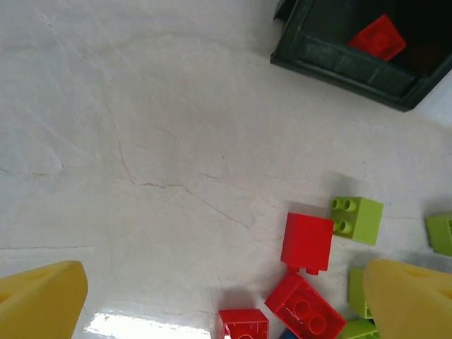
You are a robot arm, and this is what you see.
Question: Someone facing the camera is told to glance toward the black bin seen at column 332, row 67. With 12 o'clock straight ahead, should they glance nearer 9 o'clock or 3 o'clock?
Answer: 9 o'clock.

Question: If the image were flipped top to bottom before planning, on which side, right or left, would the black bin seen at column 332, row 67 appear?
Answer: Right.

